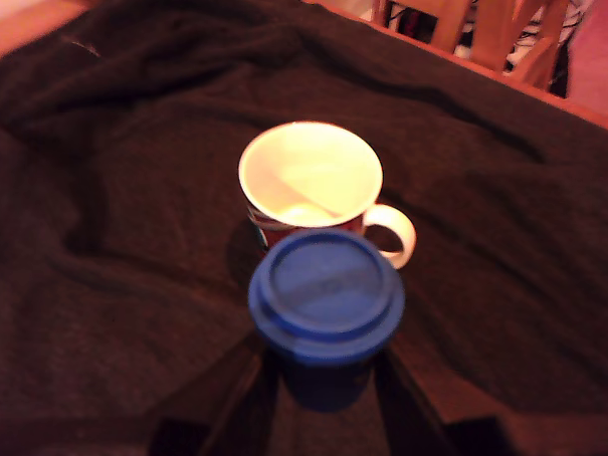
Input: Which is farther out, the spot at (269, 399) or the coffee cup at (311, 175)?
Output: the coffee cup at (311, 175)
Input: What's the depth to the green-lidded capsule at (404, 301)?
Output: not in this picture
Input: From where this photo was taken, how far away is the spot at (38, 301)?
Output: 0.307 metres
